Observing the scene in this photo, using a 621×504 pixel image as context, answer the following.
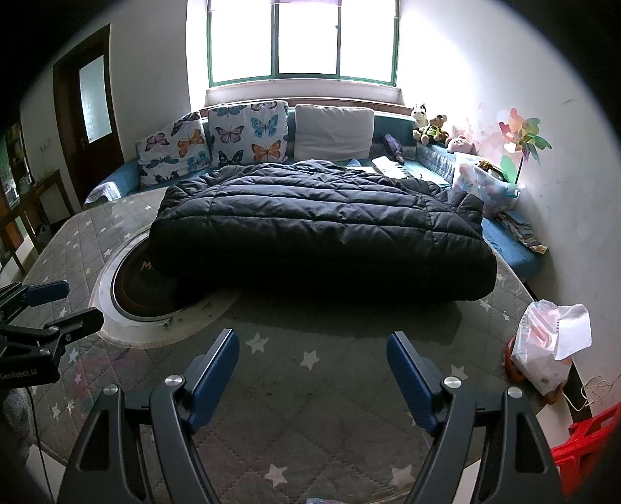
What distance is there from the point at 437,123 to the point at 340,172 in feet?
5.34

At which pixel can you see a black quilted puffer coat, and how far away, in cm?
[318, 228], 25.8 cm

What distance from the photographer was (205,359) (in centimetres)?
8.6

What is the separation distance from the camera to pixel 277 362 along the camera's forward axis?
22.9cm

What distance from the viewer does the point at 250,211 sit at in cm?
28.1

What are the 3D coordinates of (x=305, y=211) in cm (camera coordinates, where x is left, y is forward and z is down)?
(0.7, 27.6, -6.8)

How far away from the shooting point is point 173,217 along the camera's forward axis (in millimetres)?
284

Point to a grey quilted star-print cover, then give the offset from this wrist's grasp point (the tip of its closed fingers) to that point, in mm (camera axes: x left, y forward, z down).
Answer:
(310, 407), offset (2, 64, 91)

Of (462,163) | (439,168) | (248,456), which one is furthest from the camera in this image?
(439,168)

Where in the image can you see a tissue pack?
(547, 349)

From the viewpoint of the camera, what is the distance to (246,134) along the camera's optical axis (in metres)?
1.63

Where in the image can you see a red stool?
(582,446)

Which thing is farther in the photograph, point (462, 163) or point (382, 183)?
point (462, 163)

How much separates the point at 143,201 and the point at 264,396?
24.35 inches

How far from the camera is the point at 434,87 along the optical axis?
131.6cm

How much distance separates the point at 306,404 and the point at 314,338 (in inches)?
2.93

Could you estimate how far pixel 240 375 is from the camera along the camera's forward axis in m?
0.22

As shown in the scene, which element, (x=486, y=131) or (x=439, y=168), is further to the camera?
(x=439, y=168)

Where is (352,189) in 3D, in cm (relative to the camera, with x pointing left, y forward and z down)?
(-5.6, 31.8, -11.0)

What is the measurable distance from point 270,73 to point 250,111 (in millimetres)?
964

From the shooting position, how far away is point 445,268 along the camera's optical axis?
22.4 cm
